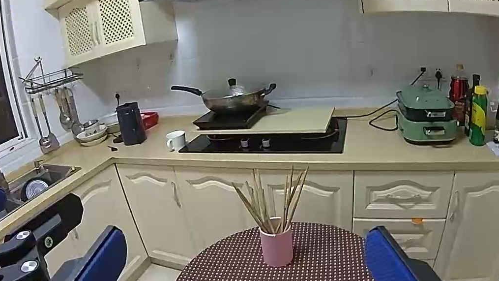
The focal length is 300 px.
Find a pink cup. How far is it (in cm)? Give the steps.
Location: (277, 246)
Edge pixels: (261, 248), (292, 246)
Span in the image = sqrt((292 - 261)**2 + (248 - 246)**2) = 31 px
Actual span ~ 7.8 cm
Distance = focal length * actual span / span in the image = 300 * 7.8 / 31 = 75.5 cm
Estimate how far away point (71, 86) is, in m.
1.79
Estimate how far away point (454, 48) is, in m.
1.19
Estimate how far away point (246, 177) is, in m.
1.25
